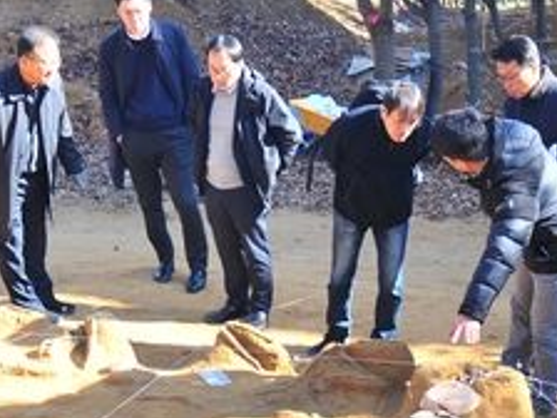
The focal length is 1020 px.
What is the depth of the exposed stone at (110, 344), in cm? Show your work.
Edges: (81, 366), (139, 366)
True size ≈ 28.1 cm
Apparent size = 139 − 81 = 58 px
Depth = focal length × true size ÷ apparent size = 1020 × 28.1 ÷ 58 = 494.2 cm
